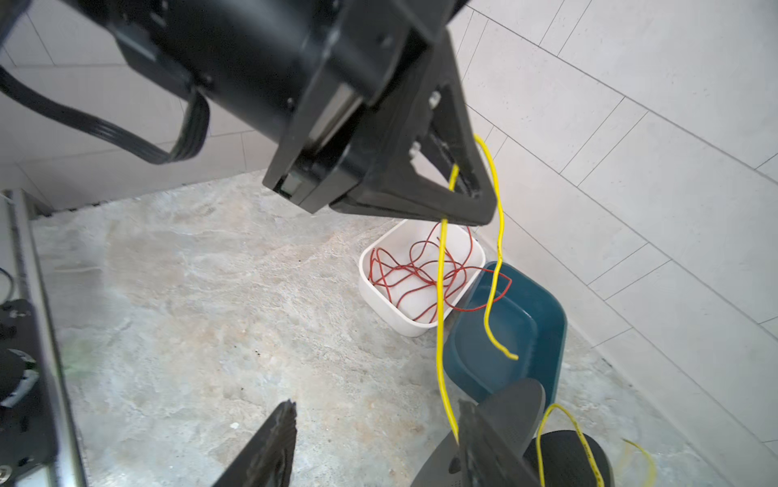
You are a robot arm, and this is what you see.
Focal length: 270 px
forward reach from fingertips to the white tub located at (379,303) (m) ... 0.291
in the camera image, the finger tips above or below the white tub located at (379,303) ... below
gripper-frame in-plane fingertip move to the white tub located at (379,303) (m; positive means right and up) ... (0.012, -0.157)
